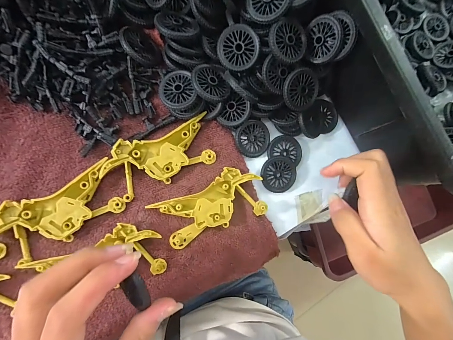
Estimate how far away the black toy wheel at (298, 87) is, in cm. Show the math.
Edge pixels: (301, 67), (301, 112)
Physical size ~ 4.4 cm
Size in the image = 112 - 67 = 45 px
Focal length ~ 240 px
Distance from the camera = focal length * physical size / size in the image = 240 * 4.4 / 45 = 23.5 cm
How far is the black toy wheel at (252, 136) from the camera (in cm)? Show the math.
Edge pixels: (252, 119), (252, 157)
Physical size ~ 4.0 cm
Size in the image = 157 - 119 = 38 px
Distance from the camera = focal length * physical size / size in the image = 240 * 4.0 / 38 = 25.3 cm
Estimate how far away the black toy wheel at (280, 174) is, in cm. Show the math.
Edge pixels: (278, 156), (278, 193)
Physical size ~ 3.9 cm
Size in the image = 193 - 156 = 37 px
Distance from the camera = focal length * physical size / size in the image = 240 * 3.9 / 37 = 25.3 cm
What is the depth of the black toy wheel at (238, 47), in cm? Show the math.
Edge pixels: (236, 23), (236, 71)
Physical size ~ 4.3 cm
Size in the image = 71 - 23 = 48 px
Distance from the camera = focal length * physical size / size in the image = 240 * 4.3 / 48 = 21.5 cm
